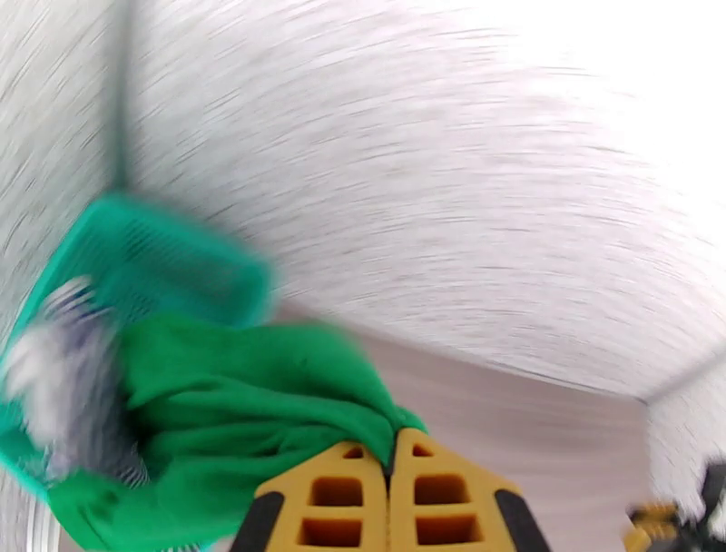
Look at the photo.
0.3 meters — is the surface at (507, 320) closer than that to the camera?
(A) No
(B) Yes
A
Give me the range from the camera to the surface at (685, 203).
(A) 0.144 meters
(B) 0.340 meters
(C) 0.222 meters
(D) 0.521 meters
B
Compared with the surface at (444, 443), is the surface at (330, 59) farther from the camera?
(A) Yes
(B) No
B
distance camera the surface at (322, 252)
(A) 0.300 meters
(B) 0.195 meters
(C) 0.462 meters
C
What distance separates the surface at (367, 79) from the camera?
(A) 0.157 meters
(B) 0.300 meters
B
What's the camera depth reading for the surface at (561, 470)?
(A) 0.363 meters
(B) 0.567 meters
B
